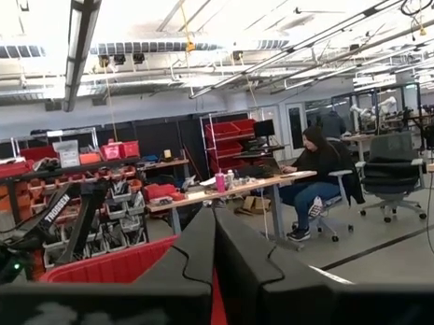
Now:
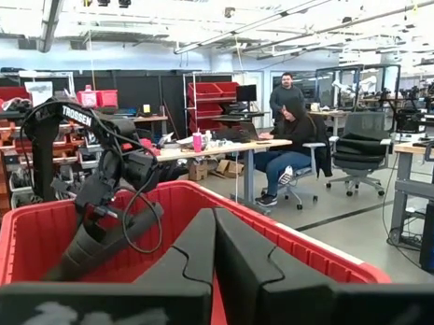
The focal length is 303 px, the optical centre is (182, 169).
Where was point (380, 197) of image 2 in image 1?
[422, 221]
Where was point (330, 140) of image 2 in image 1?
[357, 166]
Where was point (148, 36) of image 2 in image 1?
[164, 86]
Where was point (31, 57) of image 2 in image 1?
[57, 117]
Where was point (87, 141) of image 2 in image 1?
[112, 192]
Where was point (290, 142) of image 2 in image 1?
[315, 172]
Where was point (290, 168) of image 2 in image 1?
[319, 199]
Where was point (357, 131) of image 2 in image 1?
[384, 153]
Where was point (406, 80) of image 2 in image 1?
[428, 96]
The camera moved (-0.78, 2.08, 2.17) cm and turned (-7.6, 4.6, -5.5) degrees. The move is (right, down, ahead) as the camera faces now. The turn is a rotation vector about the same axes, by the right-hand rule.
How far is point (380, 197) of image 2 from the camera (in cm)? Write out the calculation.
Match in image 1: (422, 221)
Lens distortion: small
With the camera's turn undone = (422, 221) rotated by (7.6, -4.6, 5.5) degrees = (377, 198)
Shift in x = 377 − 380 = -3 px, too small to triangulate
Depth by eye ≈ 362.4 cm
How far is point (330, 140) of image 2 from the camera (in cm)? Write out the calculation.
Match in image 1: (357, 166)
Lens distortion: small
With the camera's turn undone = (357, 166) rotated by (7.6, -4.6, 5.5) degrees = (328, 142)
Shift in x = 328 − 330 = -2 px, too small to triangulate
Depth by eye ≈ 365.6 cm
